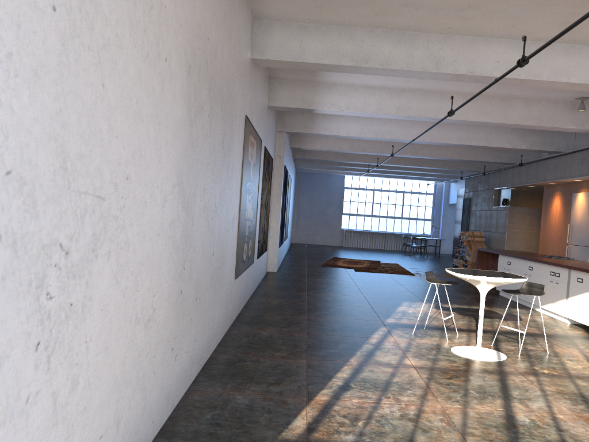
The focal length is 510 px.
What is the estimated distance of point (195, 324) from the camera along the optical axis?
429 centimetres

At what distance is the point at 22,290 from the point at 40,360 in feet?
0.96

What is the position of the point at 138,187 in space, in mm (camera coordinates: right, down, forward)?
(-908, -226, 2608)

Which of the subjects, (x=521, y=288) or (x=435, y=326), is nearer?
(x=521, y=288)

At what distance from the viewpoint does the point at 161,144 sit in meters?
2.95

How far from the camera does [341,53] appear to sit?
263 inches

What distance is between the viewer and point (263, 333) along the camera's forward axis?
621 cm

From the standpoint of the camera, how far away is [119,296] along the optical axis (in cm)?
244

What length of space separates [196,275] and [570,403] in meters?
3.41

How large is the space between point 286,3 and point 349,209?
65.2 ft

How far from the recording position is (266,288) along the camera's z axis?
9.84m

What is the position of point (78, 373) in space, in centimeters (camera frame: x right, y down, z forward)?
(-95, 56, 204)

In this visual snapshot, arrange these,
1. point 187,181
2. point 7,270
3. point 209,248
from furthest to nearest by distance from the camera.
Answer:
point 209,248, point 187,181, point 7,270

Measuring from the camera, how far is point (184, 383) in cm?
403

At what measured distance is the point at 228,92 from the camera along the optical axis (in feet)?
16.7

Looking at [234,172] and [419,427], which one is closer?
[419,427]

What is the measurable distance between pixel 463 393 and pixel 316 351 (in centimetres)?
167

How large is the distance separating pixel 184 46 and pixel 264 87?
18.4 ft

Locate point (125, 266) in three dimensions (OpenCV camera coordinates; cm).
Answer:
(-93, 17, 249)

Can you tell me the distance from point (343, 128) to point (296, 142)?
3129 millimetres

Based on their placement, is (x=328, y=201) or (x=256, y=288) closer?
(x=256, y=288)

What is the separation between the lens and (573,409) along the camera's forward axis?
14.1 ft

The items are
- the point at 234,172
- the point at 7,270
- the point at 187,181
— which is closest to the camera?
the point at 7,270
